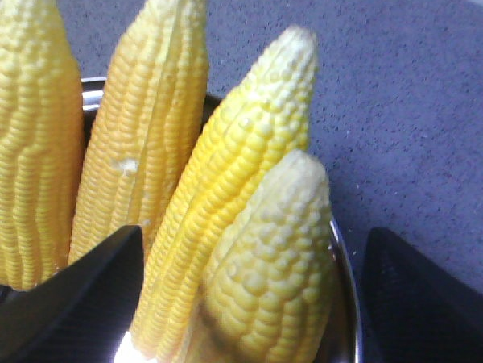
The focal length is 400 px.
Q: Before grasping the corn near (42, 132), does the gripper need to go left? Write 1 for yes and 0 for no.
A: 1
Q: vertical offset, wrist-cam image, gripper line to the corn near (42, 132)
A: Up: 0.8 in
